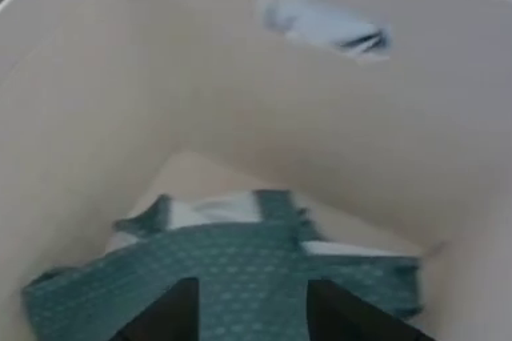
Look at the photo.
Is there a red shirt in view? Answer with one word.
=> No
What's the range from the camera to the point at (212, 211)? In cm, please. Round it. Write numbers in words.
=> thirty centimetres
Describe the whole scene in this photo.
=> A teal cloth with a pattern of small light marks lies on a pale surface between beige walls, with white material showing around its far edge. A blurry pale blue and white item with a dark patch is near the top. Two dark gripper fingers reach in from the bottom.
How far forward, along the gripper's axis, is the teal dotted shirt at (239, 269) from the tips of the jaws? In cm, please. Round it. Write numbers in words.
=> fourteen centimetres
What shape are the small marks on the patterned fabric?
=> Small dots or dashes
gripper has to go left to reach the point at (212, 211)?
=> yes
